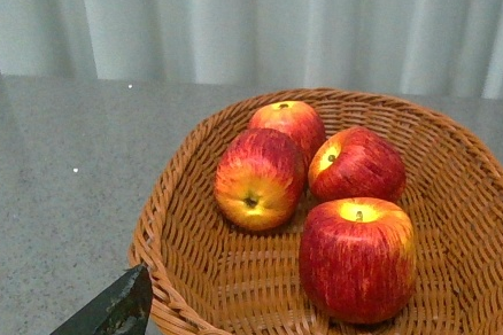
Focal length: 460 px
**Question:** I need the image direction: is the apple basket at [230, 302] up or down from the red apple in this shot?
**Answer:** down

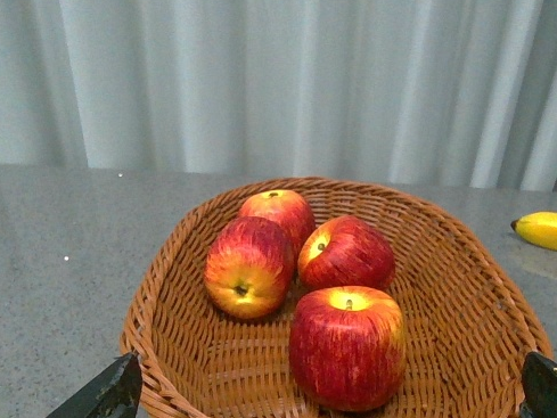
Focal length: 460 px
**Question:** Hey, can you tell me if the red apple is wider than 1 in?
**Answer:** yep

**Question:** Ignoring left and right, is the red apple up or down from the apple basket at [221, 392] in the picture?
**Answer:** up

